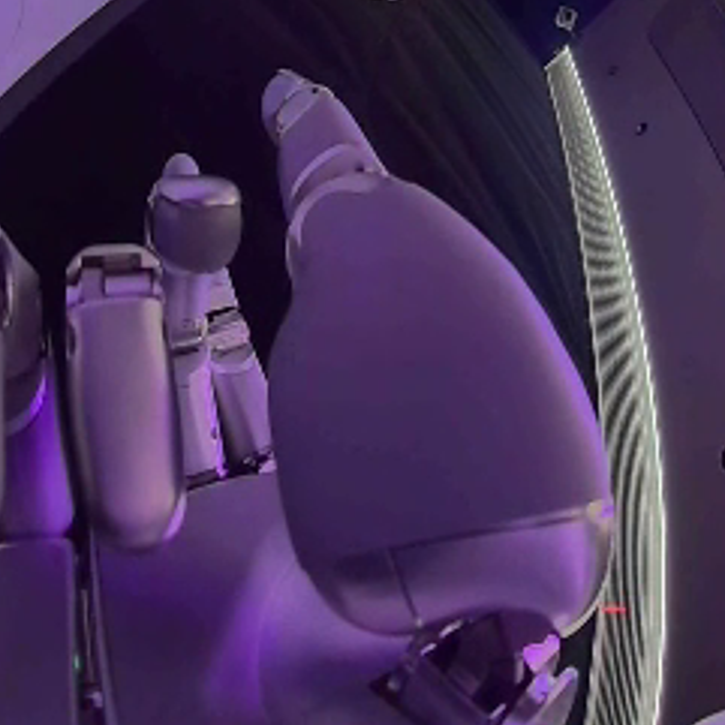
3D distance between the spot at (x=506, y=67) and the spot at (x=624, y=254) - 1.03 meters
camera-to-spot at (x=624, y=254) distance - 1.89 meters
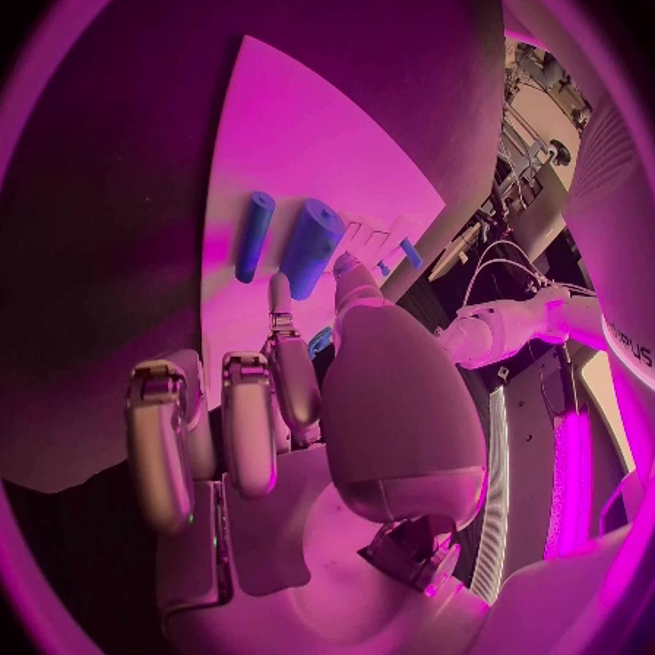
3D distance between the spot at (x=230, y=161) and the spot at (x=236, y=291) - 0.09 meters
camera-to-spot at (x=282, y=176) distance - 0.10 meters
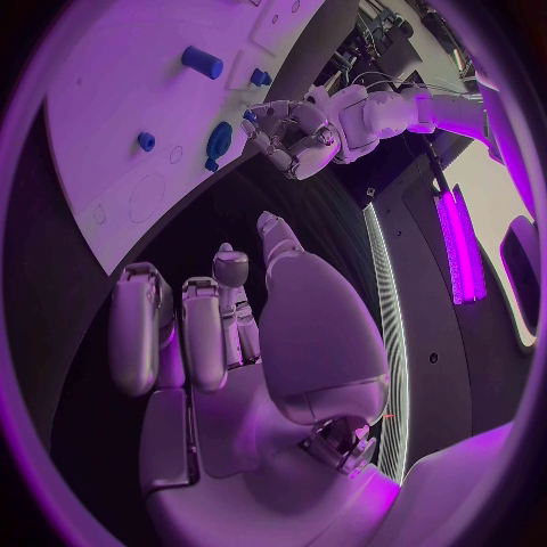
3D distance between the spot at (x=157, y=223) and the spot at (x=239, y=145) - 0.24 meters
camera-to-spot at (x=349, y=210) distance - 2.06 meters
